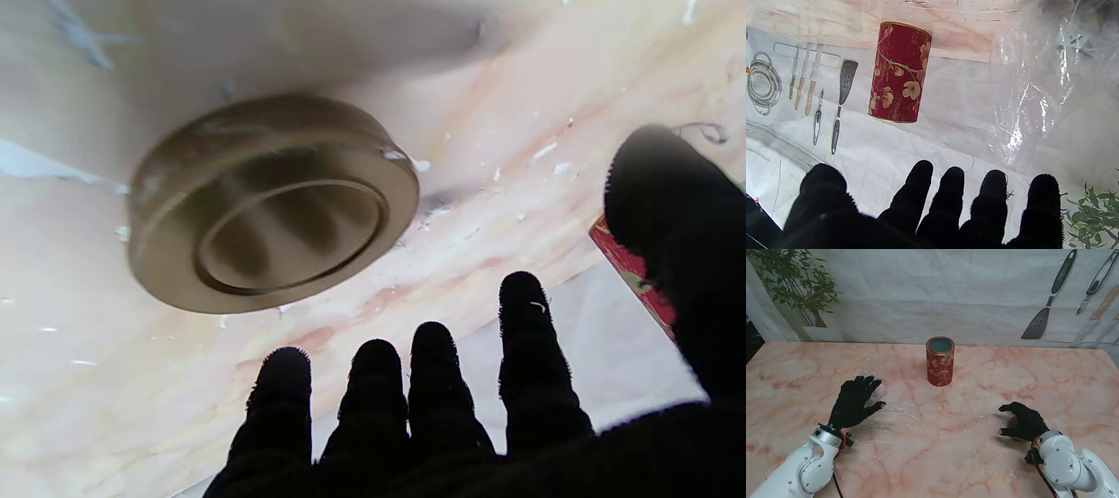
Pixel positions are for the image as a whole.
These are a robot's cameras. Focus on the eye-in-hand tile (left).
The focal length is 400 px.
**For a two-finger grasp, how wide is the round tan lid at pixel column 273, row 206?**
0.080 m

